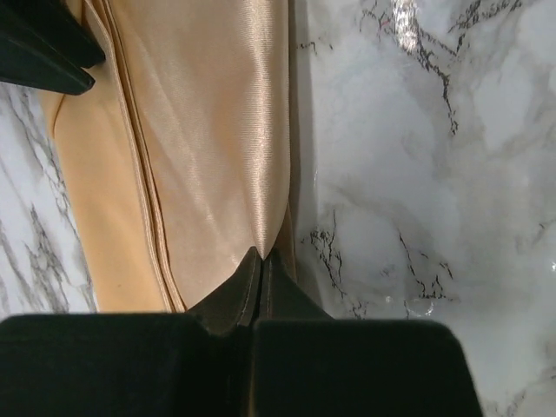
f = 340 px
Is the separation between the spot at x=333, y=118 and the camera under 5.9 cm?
No

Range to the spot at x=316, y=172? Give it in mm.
140 mm

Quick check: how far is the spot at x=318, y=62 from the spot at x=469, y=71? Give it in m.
0.051 m

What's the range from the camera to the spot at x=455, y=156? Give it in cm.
11.2 cm

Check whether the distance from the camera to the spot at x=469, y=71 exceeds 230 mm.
No

